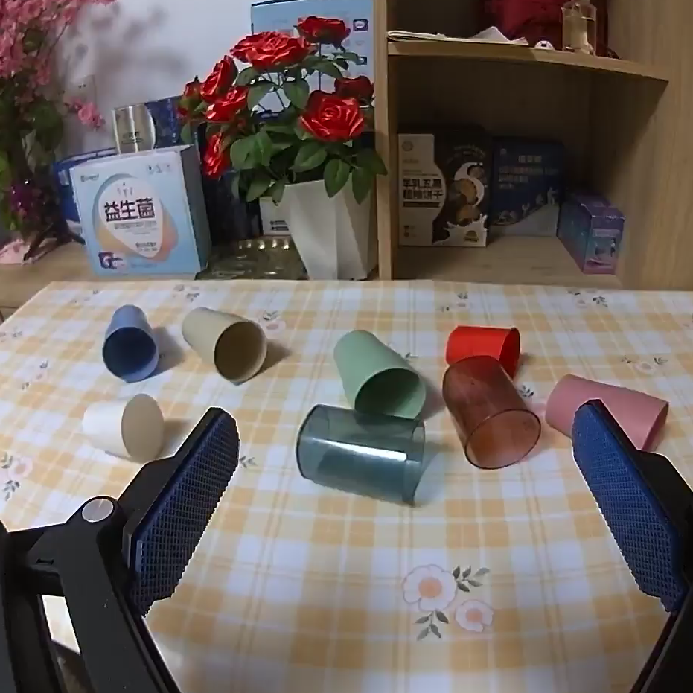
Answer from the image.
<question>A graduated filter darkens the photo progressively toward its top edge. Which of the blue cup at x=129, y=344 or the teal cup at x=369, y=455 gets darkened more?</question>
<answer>the blue cup</answer>
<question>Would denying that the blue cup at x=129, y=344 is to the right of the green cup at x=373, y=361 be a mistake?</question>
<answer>no</answer>
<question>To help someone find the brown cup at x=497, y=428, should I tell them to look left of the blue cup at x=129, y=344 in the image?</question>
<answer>no</answer>
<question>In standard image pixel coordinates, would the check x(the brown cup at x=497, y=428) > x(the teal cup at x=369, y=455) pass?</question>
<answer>yes</answer>
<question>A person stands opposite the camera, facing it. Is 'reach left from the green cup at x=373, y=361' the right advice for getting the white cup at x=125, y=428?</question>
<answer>no</answer>
